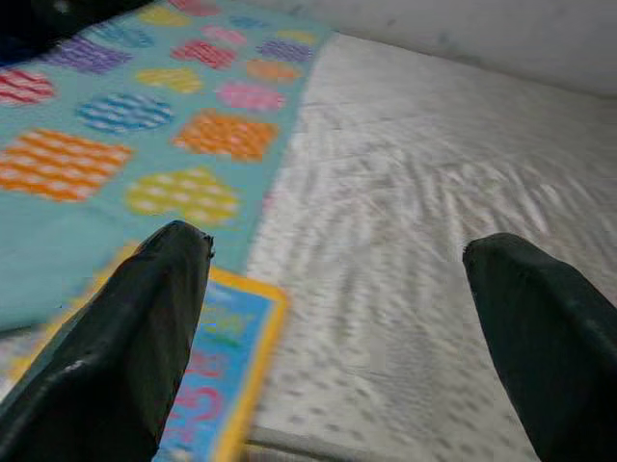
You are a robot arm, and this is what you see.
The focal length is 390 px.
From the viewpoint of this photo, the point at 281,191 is 20.7 inches away.
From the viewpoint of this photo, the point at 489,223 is 21.9 inches away.
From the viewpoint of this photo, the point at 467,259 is 4.1 inches away.
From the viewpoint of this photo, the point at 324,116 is 29.5 inches away.
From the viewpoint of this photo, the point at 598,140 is 37.7 inches away.
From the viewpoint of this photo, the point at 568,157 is 32.7 inches away.
